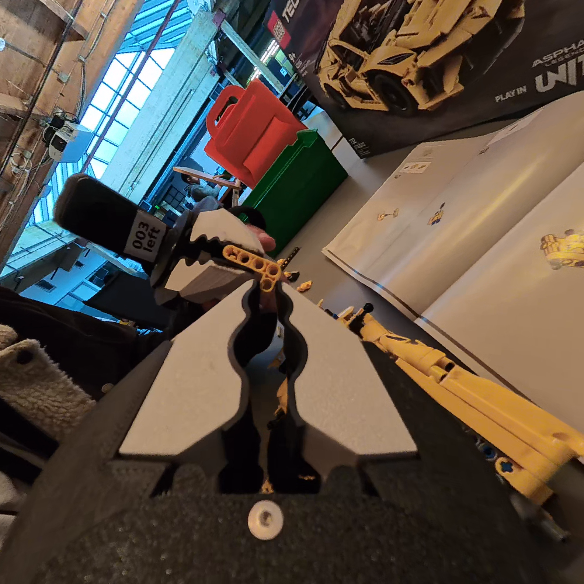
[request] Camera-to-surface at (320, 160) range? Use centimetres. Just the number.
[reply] 57.5
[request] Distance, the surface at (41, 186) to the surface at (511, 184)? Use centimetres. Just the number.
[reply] 596.9
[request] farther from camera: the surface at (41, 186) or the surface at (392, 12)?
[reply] surface at (41, 186)
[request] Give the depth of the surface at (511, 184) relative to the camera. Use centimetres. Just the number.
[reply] 23.4
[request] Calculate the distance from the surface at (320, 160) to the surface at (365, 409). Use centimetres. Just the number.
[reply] 57.1
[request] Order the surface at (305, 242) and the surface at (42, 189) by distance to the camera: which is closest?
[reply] surface at (305, 242)
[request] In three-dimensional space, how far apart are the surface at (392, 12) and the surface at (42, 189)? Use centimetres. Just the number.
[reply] 583.4
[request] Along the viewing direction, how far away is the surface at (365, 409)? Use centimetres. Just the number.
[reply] 7.2
